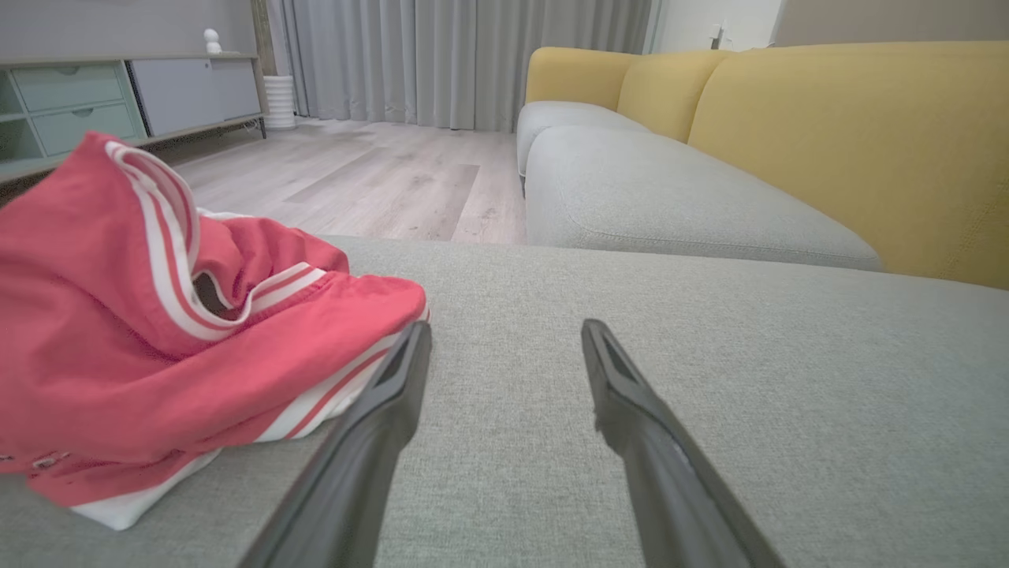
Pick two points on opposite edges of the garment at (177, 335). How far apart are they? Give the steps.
True size: about 15.7 cm
Edge pixels: (90, 517), (235, 217)
Size in pixels = sqrt((235 - 90)^2 + (517 - 217)^2) = 333 px
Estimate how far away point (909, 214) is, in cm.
62.2
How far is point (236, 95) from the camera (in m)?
2.162
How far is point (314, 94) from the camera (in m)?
3.279
